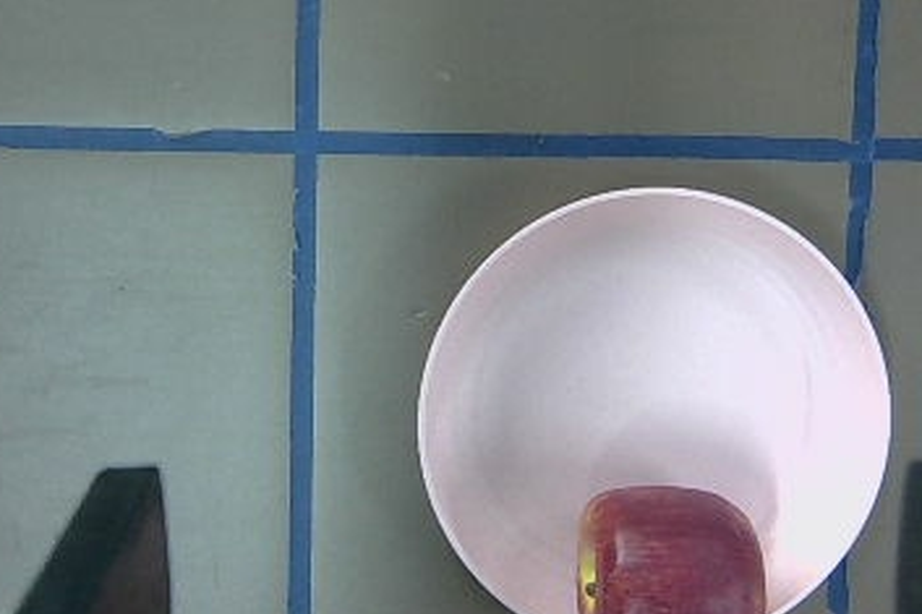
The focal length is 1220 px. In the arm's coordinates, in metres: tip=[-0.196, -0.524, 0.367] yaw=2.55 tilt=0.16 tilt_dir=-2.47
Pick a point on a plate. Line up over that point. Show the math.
Plate: at (656, 335)
Spot straight below the gripper: (449, 243)
Error right in the image ≈ 0.088 m
Error up in the image ≈ -0.042 m
Image right, in the arm's axes = (cos(yaw), sin(yaw)) = (cos(2.55), sin(2.55)) = (-0.830, 0.558)
Image up, in the arm's axes = (-sin(yaw), cos(yaw)) = (-0.558, -0.830)
Move = error right × image right + error up × image up = 0.088 × (-0.830, 0.558) + (-0.042) × (-0.558, -0.830) = (-0.050, 0.084) m
New position = tip + move = (-0.196, -0.524) + (-0.050, 0.084) = (-0.246, -0.440) m
Length of the move = √((-0.050)² + 0.084²) = 0.098 m
Already lined up (within 0.02 m)? 0.098 ≥ 0.02, so no
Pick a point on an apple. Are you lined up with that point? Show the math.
Apple: at (672, 597)
Spot straight below the gripper: (449, 243)
Error right in the image ≈ 0.079 m
Error up in the image ≈ -0.129 m
Image right, in the arm's axes = (cos(yaw), sin(yaw)) = (cos(2.55), sin(2.55)) = (-0.830, 0.558)
Image up, in the arm's axes = (-sin(yaw), cos(yaw)) = (-0.558, -0.830)
Move = error right × image right + error up × image up = 0.079 × (-0.830, 0.558) + (-0.129) × (-0.558, -0.830) = (0.006, 0.151) m
New position = tip + move = (-0.196, -0.524) + (0.006, 0.151) = (-0.190, -0.373) m
Length of the move = √(0.006² + 0.151²) = 0.151 m
Lined up (within 0.02 m)? 0.151 ≥ 0.02, so no
